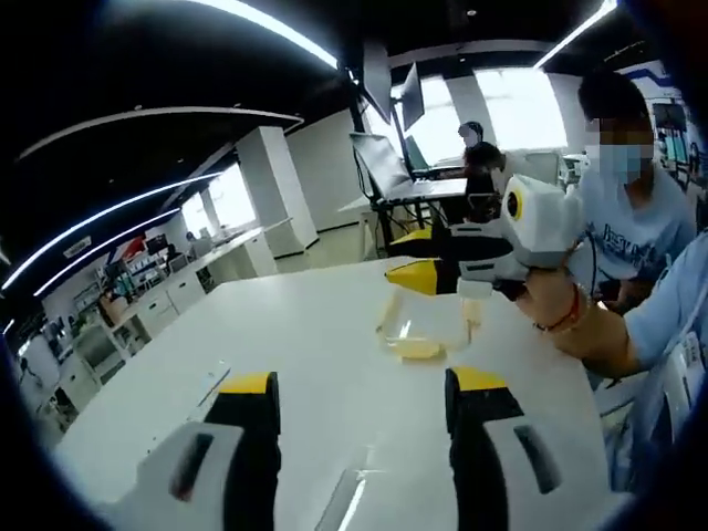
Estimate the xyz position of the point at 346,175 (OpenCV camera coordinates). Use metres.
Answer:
(-0.290, -1.924, 4.793)

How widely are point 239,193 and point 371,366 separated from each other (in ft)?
19.165

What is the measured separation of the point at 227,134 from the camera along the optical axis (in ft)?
11.309

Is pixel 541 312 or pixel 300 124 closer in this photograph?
pixel 541 312

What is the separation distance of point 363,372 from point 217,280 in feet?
12.053

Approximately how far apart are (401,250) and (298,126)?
564.2cm

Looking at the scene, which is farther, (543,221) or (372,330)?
(372,330)

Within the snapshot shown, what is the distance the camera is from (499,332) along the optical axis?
28.4cm

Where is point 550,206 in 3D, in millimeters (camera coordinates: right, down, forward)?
(152, -46, 136)

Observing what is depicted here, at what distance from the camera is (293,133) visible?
4.732 m

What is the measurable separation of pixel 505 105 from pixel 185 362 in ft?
17.797

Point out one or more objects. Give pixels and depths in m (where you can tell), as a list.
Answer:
- clear plastic storage box (426, 329)
- light blue shirt (636, 238)
- small flat strip (215, 387)
- white table (310, 332): 0.439 m

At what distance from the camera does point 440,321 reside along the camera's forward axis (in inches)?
14.00

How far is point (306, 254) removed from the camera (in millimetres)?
4195

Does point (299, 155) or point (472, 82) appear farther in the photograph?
point (299, 155)

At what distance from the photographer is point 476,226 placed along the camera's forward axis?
242 mm

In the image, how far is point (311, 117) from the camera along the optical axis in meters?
4.493

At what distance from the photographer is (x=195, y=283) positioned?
6.624ft
